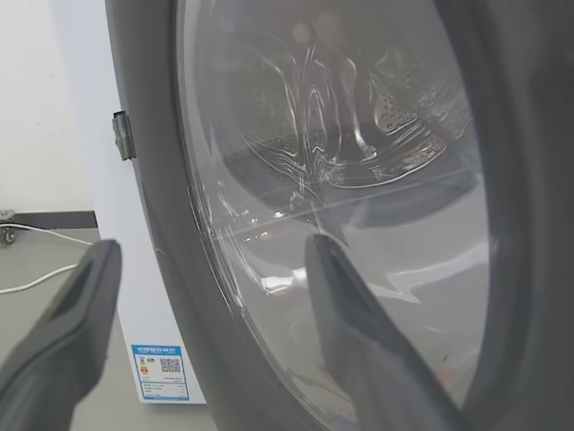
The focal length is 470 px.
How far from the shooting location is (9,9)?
919 millimetres

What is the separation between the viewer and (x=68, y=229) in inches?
46.93

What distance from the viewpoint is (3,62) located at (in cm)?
97.4

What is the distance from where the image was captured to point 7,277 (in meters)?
1.000

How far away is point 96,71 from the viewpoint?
16.73 inches

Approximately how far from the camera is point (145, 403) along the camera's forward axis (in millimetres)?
701
